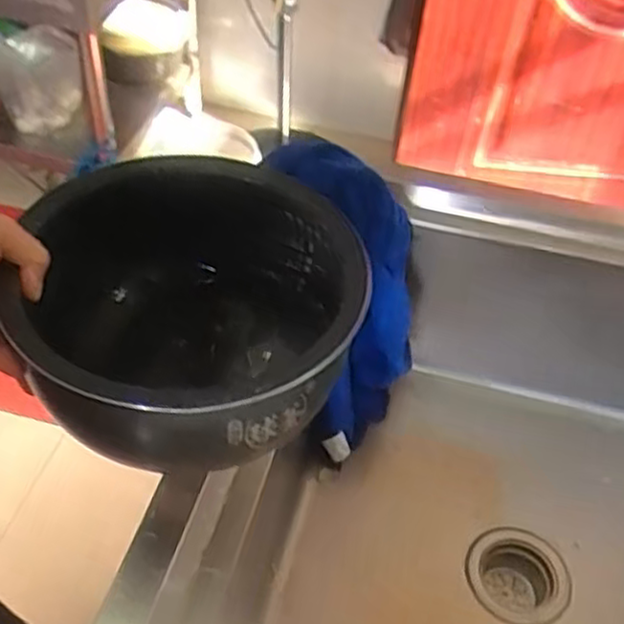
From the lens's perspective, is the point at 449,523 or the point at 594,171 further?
the point at 594,171

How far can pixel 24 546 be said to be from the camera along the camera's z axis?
52.09 inches

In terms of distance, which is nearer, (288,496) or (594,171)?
(288,496)

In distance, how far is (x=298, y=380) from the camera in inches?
16.46

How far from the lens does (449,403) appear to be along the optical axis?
0.975m

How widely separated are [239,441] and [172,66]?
1.907 meters

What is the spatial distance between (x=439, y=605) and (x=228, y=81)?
1724 millimetres

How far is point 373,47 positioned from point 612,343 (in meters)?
1.356

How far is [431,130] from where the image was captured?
1.933 metres

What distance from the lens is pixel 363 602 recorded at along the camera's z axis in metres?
0.853

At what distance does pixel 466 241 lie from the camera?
0.865m

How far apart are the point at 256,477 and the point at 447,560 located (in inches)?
15.51

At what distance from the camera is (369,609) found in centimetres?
84.8

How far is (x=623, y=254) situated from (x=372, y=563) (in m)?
0.455

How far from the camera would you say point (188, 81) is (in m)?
2.229

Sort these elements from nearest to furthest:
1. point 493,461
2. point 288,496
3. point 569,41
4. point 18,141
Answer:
point 288,496
point 493,461
point 569,41
point 18,141

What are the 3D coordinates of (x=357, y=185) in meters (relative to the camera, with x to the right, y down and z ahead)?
(0.049, -0.138, 0.820)

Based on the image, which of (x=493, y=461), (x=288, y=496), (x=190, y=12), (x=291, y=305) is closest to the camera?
(x=291, y=305)

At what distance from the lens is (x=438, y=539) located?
89.4 centimetres

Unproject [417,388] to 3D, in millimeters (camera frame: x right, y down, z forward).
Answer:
(140, 101, 989)

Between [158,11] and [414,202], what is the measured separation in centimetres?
149.1

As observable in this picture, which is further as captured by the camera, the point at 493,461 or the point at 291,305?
the point at 493,461

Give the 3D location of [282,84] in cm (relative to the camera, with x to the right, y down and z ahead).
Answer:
(-8.4, -65.0, 215.0)
